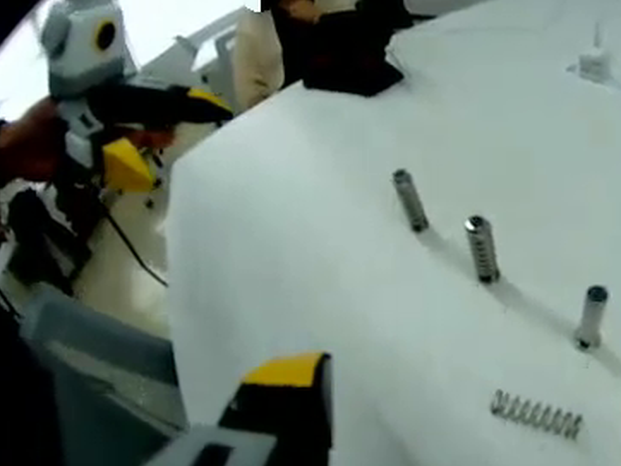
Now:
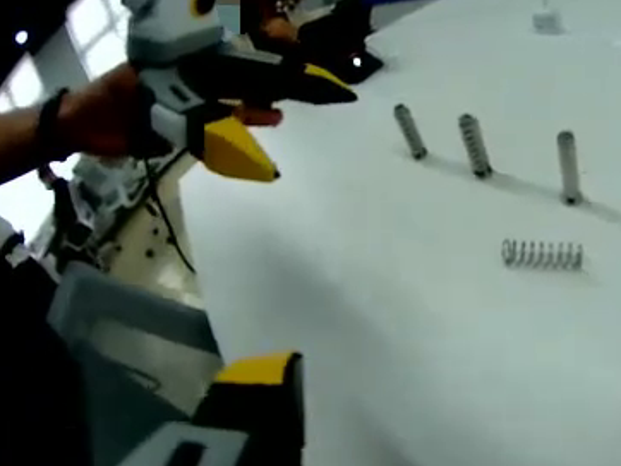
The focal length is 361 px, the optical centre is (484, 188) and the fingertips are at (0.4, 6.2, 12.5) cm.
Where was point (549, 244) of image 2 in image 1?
[547, 406]
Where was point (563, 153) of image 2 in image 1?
[591, 304]
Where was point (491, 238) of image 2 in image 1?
[483, 376]
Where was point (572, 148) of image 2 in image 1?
[602, 302]
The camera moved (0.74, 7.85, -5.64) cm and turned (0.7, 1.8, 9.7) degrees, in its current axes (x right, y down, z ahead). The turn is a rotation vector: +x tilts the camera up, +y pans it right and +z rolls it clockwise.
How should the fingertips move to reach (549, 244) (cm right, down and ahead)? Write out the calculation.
Same point in image 1: (547, 406)
Lens distortion: too large to triangulate
Estimated depth ~ 22.7 cm
Right of the camera = (x - centre x) * depth / focal length = (549 - 484) * 22.7 / 361 = 4.1 cm
Down from the camera = (y - centre y) * depth / focal length = (244 - 188) * 22.7 / 361 = 3.5 cm
From the fingertips = (right, down, depth) - fingertips = (4.1, 3.5, 22.7) - (0.4, 6.2, 12.5) = (3.7, -2.7, 10.2) cm
Between the fingers? no
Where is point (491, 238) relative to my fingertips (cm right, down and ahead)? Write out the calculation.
Same point in image 1: (483, 376)
Lens distortion: too large to triangulate
Estimated depth ~ 25.4 cm
Right of the camera = (x - centre x) * depth / focal length = (491 - 484) * 25.4 / 361 = 0.5 cm
Down from the camera = (y - centre y) * depth / focal length = (238 - 188) * 25.4 / 361 = 3.5 cm
From the fingertips = (right, down, depth) - fingertips = (0.5, 3.5, 25.4) - (0.4, 6.2, 12.5) = (0.1, -2.7, 12.9) cm
Between the fingers? no
